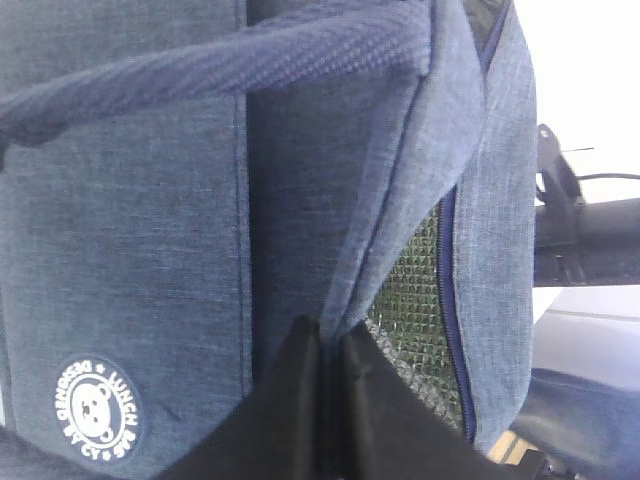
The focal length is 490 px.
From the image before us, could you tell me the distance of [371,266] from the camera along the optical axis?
0.341 ft

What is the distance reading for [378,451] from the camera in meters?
0.067

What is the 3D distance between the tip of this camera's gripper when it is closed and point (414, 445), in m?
0.053

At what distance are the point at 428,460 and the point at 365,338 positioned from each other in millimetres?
40

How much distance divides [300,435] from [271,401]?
0.011m

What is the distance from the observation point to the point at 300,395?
0.082 m

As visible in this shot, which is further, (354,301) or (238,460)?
(354,301)

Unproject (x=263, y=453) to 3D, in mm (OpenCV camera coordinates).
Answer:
(-8, 31, 66)

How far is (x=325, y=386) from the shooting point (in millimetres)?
100

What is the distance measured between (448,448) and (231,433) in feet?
0.101

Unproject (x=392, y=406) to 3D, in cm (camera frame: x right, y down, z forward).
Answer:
(1.2, 3.0, 8.0)

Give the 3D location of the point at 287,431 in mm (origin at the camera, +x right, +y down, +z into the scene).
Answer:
(-5, 30, 72)

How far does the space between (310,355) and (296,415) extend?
0.068 feet

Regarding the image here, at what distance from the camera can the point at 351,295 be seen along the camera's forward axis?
0.104 metres

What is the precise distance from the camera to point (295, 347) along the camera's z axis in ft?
0.328

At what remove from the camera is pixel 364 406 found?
0.264 feet

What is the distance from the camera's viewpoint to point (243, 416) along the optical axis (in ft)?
0.251

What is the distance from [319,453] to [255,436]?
1.02 inches

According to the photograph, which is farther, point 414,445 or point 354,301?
point 354,301

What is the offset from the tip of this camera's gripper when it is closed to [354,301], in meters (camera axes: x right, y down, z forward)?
(0.005, -0.015, -0.017)

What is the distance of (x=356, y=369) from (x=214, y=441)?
3.2 cm

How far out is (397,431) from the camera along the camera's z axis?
0.239 ft
